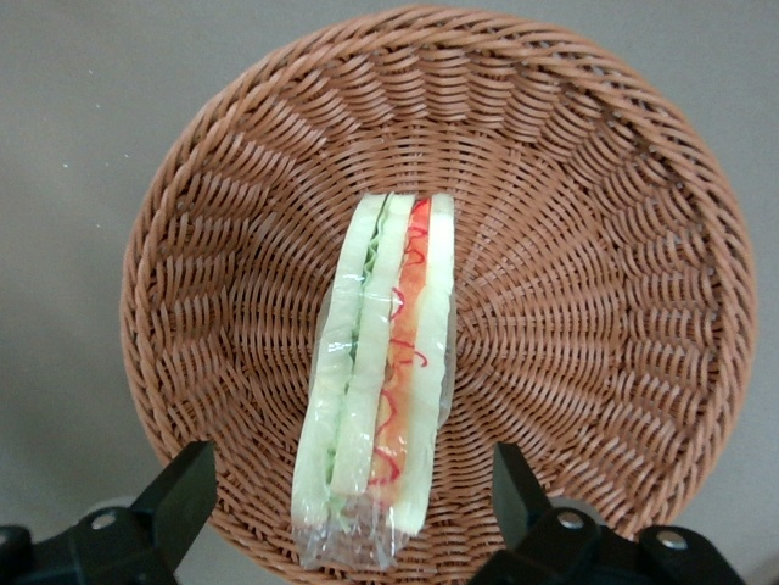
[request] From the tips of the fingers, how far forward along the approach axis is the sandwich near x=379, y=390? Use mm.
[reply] around 13 mm
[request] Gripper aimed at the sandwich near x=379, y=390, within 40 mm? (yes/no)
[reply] yes
